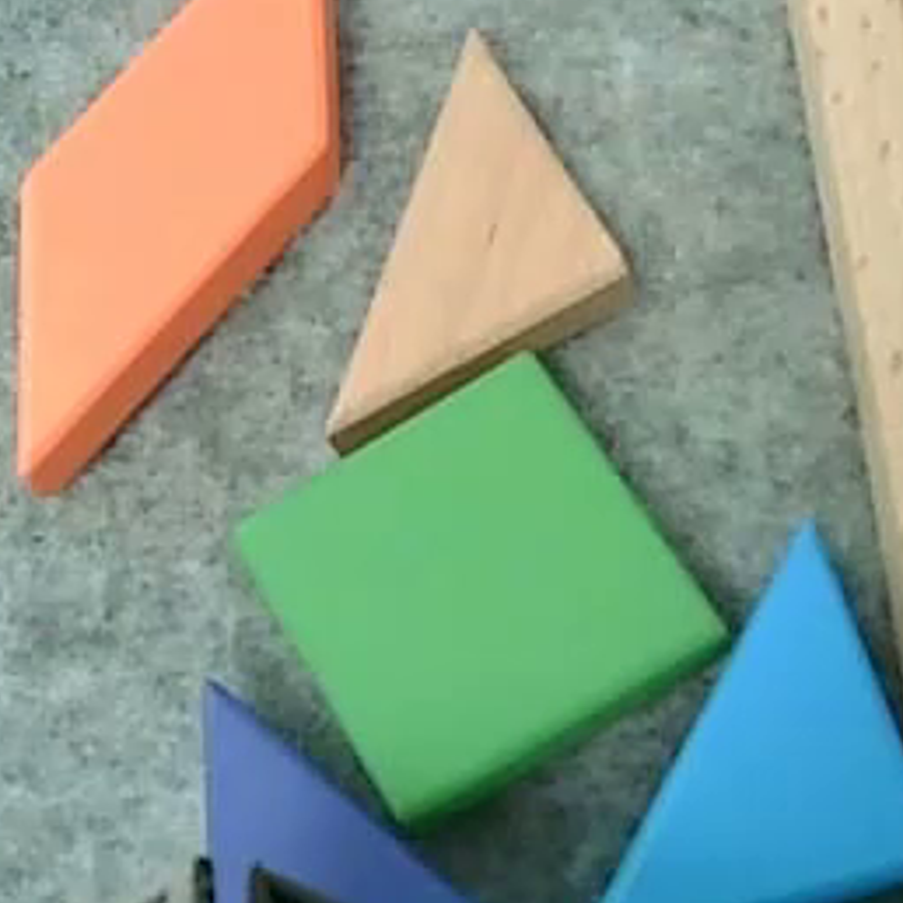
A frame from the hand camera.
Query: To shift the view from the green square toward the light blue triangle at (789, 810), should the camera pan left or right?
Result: Right.
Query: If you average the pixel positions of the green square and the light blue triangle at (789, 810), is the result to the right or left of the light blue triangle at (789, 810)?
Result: Left.
